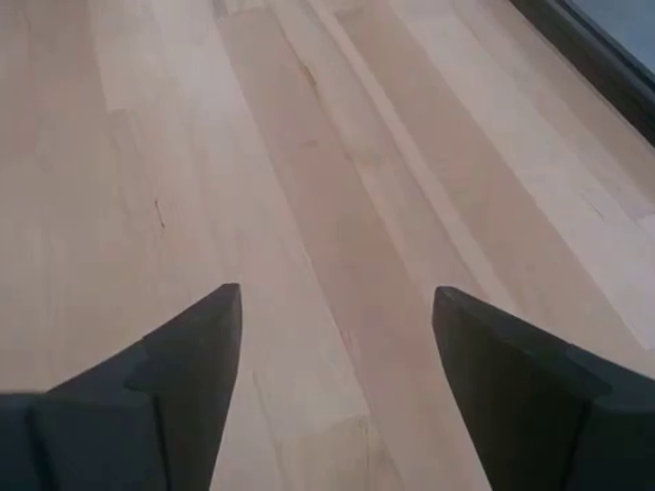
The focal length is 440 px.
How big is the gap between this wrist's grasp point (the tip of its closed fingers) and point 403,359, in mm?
121

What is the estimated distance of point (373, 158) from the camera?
28.5 centimetres

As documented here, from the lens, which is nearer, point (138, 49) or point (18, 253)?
point (18, 253)

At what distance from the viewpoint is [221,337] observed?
0.280 feet

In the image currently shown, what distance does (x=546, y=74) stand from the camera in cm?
33.6

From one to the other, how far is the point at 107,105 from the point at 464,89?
0.826 ft

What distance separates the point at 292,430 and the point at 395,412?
4.8cm

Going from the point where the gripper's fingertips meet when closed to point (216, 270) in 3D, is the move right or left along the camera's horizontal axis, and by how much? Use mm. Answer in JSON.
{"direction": "left", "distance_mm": 64}

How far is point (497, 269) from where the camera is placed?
0.250 m

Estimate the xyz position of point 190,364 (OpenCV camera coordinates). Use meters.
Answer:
(-0.022, 0.019, 0.069)

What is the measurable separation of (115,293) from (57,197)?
0.079m

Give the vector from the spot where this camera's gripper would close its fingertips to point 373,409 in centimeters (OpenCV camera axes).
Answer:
(1.8, 5.8, 9.7)

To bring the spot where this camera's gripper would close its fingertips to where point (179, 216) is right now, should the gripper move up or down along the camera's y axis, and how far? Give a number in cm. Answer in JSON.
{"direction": "up", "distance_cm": 3.5}

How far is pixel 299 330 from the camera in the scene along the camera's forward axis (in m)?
0.224

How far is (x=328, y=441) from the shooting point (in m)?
0.199

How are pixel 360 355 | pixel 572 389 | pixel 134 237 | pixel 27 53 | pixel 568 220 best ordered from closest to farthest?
1. pixel 572 389
2. pixel 360 355
3. pixel 134 237
4. pixel 568 220
5. pixel 27 53

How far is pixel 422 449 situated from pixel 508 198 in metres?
0.156

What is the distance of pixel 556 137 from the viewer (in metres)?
0.304

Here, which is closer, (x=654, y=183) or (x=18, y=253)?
(x=18, y=253)

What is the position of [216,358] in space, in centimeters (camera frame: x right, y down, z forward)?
(-2.1, 2.1, 8.3)

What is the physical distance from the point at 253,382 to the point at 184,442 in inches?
5.74

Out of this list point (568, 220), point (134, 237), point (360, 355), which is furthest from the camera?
point (568, 220)

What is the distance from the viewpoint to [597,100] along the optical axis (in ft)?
1.067

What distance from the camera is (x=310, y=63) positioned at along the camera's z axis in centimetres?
32.9

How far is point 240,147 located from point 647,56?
0.973ft

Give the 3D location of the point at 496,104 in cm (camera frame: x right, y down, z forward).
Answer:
(11.7, -9.9, 31.7)

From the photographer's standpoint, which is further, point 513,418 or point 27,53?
point 27,53
